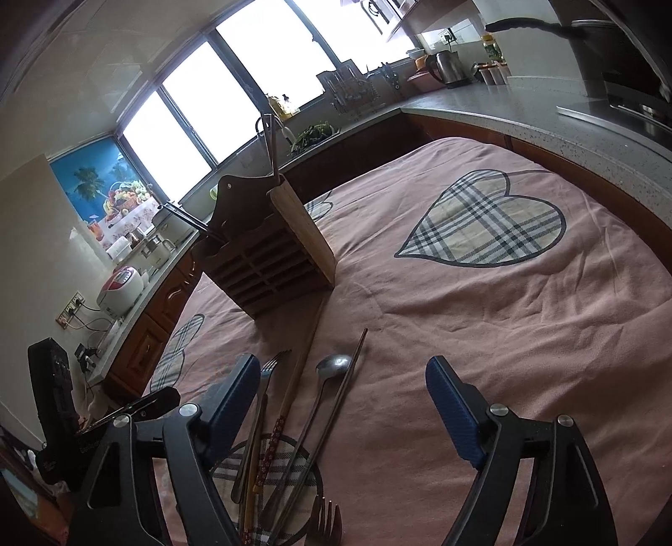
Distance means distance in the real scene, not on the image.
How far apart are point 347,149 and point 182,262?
1.11 m

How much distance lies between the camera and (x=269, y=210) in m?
0.31

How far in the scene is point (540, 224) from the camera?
0.635 ft

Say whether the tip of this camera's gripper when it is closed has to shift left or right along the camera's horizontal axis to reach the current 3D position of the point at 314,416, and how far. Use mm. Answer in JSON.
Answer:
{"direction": "left", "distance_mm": 23}

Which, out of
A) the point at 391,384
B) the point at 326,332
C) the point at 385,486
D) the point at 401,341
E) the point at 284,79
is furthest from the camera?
the point at 284,79

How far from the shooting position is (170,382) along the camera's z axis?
0.35 meters

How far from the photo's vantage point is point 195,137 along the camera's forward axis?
1688 mm

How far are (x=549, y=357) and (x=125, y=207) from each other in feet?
8.40

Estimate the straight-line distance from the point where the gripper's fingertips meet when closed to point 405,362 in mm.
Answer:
78

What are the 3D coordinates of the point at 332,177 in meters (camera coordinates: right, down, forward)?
(-0.049, -0.591, 1.290)

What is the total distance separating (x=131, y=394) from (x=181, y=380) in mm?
799

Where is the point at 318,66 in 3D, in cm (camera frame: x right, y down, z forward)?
(-17.5, -165.0, 139.8)

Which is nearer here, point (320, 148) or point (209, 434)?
point (209, 434)

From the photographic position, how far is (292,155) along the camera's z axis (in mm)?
1399

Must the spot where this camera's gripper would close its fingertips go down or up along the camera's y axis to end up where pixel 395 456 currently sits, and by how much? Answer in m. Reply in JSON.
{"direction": "down", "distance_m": 0.072}

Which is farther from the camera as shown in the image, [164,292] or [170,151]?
[170,151]

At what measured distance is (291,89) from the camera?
4.961 ft

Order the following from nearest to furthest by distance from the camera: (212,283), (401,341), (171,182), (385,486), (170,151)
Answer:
(385,486), (401,341), (212,283), (170,151), (171,182)

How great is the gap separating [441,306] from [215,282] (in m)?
0.28

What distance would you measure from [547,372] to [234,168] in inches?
83.61

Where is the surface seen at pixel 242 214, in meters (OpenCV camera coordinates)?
(-0.131, -0.098, 0.316)

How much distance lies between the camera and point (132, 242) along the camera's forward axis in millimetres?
1475

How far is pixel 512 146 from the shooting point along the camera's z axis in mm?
352

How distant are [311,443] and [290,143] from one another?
177.0 cm

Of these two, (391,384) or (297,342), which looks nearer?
(391,384)

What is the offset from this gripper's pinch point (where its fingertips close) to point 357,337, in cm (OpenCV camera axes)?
(1.3, 0.9, 10.6)

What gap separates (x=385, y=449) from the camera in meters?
0.15
